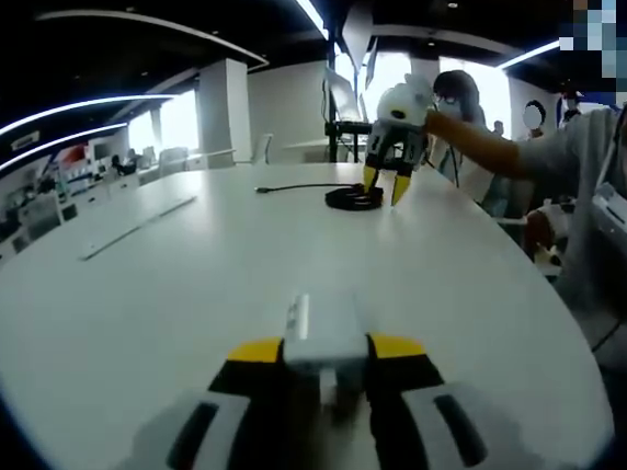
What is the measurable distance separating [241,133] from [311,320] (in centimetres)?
480.9

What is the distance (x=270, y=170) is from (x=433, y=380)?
77.0cm

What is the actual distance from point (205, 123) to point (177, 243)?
469.2 cm

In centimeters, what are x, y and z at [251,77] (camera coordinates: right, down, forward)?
(-152.2, -376.9, 446.7)

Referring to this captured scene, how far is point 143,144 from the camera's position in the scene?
497.1 centimetres

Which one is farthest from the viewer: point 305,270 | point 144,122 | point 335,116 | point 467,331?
point 144,122

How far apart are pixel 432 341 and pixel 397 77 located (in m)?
5.07

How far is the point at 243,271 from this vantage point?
0.20 metres

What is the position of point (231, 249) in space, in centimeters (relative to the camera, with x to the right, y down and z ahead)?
(-9.0, 1.6, 24.4)

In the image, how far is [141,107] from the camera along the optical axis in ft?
15.01

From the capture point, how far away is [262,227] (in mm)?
294

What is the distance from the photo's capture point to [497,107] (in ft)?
10.26

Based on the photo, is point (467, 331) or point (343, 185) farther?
point (343, 185)

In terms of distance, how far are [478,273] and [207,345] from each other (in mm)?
220

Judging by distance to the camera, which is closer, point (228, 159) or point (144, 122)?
point (228, 159)

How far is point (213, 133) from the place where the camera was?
154.77 inches

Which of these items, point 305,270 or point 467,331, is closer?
point 467,331

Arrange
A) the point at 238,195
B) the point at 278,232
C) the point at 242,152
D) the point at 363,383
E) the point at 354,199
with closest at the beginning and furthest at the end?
1. the point at 363,383
2. the point at 278,232
3. the point at 354,199
4. the point at 238,195
5. the point at 242,152

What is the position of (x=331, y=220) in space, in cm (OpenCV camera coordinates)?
(2.3, -1.9, 30.0)

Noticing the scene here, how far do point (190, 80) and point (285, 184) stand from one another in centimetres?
598.1

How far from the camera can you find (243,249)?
242 mm

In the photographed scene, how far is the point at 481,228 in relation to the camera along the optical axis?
0.807 feet

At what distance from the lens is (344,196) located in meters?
0.35
